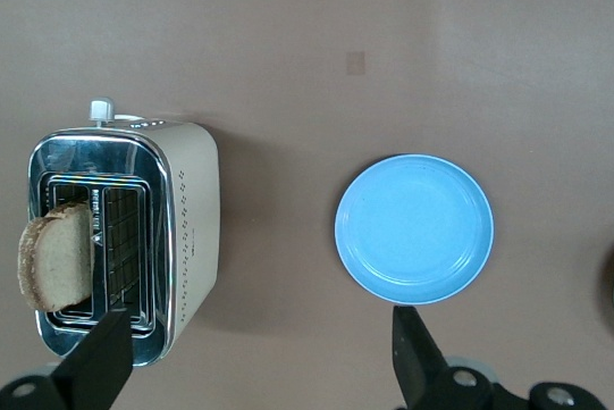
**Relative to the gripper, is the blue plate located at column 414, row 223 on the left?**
no

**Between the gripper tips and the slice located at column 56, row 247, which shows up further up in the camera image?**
the slice located at column 56, row 247

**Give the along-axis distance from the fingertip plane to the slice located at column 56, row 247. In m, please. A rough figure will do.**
roughly 0.25m

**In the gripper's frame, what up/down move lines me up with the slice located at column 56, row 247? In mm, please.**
down 55mm

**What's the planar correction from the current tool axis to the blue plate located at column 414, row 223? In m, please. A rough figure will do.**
right 0.17m, down 0.07m

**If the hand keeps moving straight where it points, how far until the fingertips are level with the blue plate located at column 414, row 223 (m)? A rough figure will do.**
roughly 0.41m

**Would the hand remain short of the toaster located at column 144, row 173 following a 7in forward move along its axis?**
yes

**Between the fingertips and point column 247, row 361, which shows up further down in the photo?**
point column 247, row 361

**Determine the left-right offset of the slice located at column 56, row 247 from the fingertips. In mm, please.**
left 219mm

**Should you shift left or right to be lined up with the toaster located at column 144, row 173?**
left

